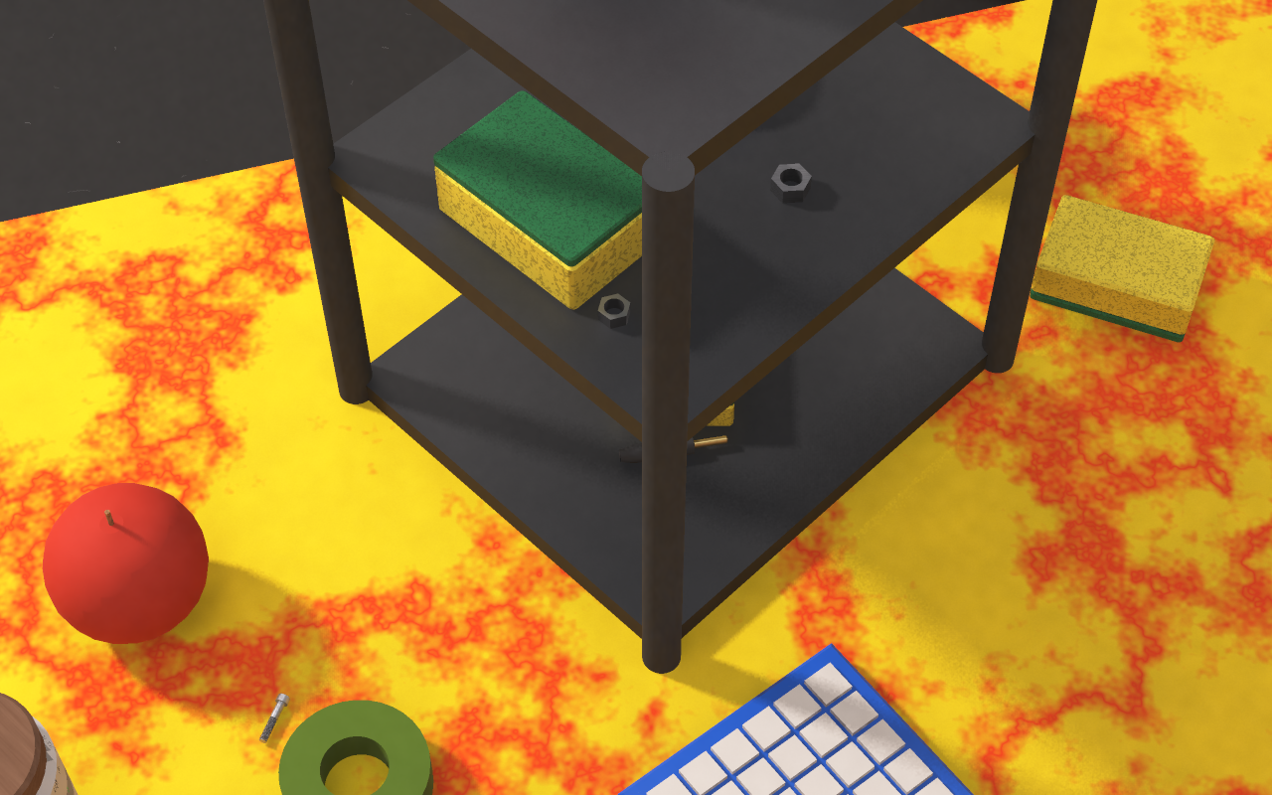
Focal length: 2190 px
the bolt at pixel column 274, row 716 z-depth: 1042 millimetres
camera depth of the sponge at pixel column 544, row 198: 947 millimetres
the nut at pixel column 794, row 176 depth value: 998 millimetres
pixel column 272, row 604 camera depth: 1084 millimetres
3D dist the nut at pixel column 794, row 176 to pixel column 285, row 773: 361 millimetres
